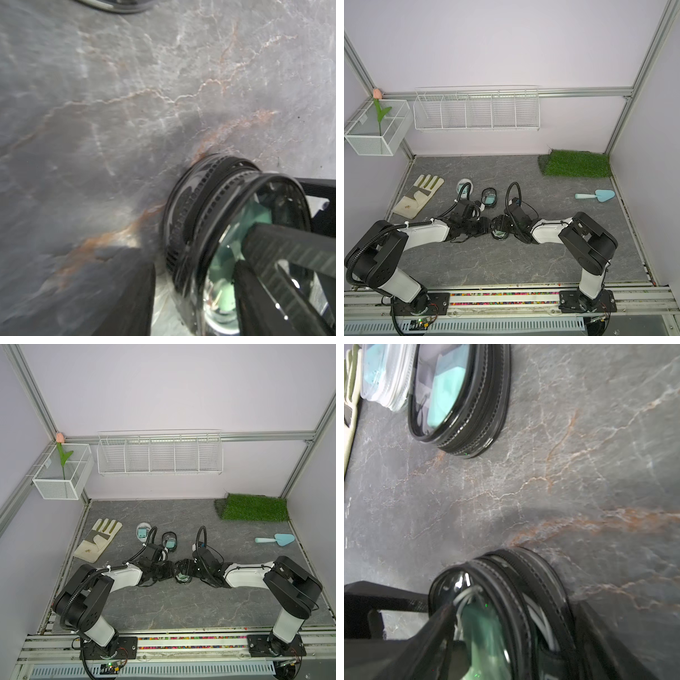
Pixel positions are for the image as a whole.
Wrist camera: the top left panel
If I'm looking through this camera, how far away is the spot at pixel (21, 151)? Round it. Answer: 7 cm
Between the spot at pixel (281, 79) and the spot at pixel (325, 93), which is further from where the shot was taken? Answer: the spot at pixel (325, 93)
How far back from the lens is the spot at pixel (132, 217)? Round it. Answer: 9 cm
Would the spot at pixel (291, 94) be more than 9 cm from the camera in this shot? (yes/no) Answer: yes
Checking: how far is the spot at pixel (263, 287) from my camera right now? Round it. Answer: 7 cm
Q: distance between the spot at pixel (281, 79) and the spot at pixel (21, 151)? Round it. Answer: 18 cm
